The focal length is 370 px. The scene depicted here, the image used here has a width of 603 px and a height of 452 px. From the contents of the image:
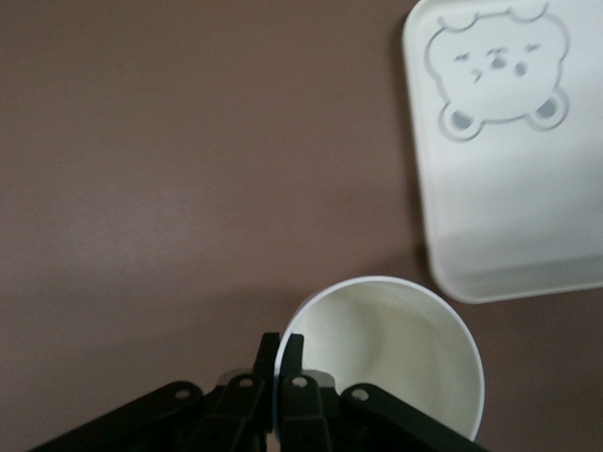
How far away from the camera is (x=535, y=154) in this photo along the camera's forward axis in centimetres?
26.5

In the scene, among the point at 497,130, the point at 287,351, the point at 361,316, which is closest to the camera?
the point at 287,351

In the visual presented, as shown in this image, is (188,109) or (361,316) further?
(188,109)

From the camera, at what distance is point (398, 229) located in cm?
27.0

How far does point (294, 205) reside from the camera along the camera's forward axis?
0.884 feet

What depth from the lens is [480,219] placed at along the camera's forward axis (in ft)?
0.874

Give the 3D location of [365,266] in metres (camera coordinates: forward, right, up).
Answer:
(0.271, 0.045, -0.027)

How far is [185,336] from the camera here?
0.901 feet

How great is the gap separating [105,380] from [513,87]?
375 millimetres

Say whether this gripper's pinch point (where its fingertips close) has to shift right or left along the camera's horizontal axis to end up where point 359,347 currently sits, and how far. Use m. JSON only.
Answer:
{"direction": "right", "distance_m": 0.041}

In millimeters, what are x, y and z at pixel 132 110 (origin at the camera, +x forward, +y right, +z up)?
(267, -127, 88)

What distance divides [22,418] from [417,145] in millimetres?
362

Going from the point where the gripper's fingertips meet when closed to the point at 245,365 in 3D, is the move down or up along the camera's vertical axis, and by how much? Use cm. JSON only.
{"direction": "down", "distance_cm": 4.0}

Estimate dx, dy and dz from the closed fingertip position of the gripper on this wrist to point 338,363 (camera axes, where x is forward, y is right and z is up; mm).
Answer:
(41, 30, -13)

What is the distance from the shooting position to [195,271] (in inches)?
10.72

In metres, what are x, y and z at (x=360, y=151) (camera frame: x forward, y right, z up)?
(0.267, 0.041, 0.058)

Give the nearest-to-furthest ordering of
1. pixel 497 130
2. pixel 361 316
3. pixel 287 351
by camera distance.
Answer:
pixel 287 351, pixel 361 316, pixel 497 130

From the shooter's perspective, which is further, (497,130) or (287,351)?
(497,130)

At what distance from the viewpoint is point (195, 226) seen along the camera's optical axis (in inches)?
10.66

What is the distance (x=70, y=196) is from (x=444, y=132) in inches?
11.03

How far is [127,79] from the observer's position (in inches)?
10.48

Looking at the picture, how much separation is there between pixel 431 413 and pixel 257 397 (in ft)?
0.298

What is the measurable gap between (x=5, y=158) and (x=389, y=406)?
315 mm

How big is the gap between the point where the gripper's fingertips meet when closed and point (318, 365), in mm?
46

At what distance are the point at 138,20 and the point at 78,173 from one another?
12.1 cm

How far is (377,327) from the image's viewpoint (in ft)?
0.663
